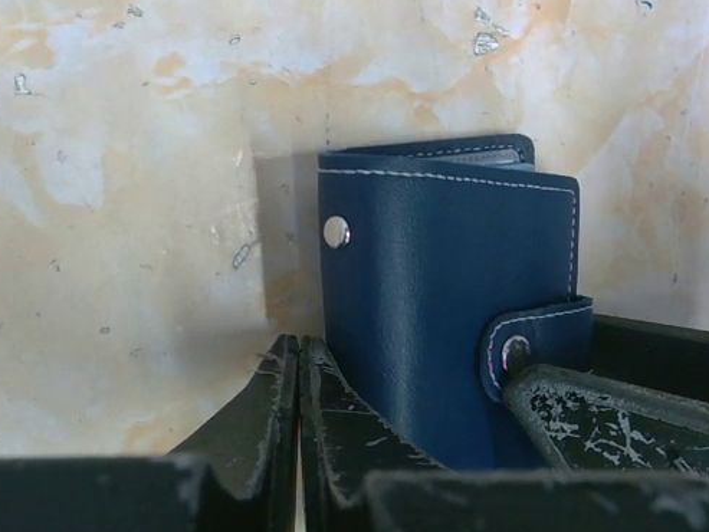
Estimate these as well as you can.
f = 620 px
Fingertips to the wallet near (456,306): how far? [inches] around 1.5 in
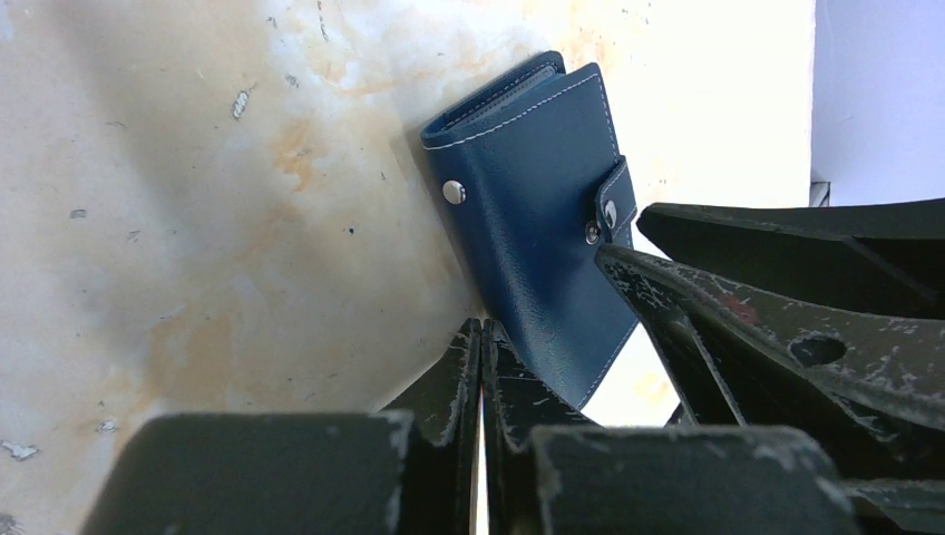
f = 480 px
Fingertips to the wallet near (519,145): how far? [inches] around 2.2 in
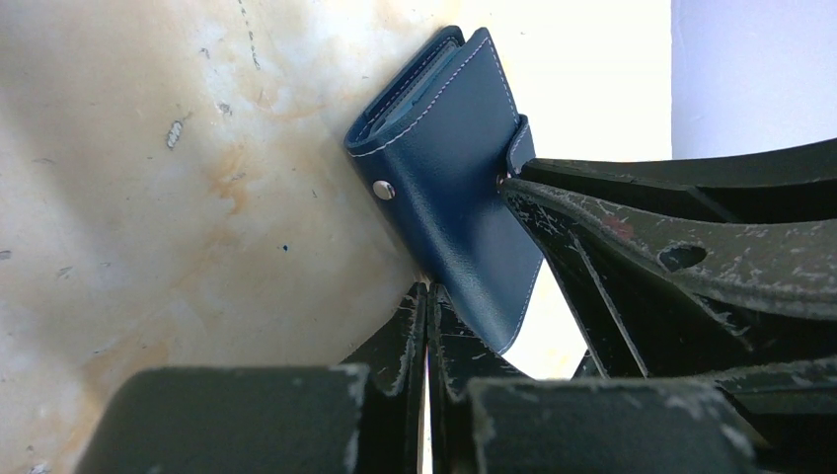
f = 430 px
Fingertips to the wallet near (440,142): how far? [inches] around 2.0 in
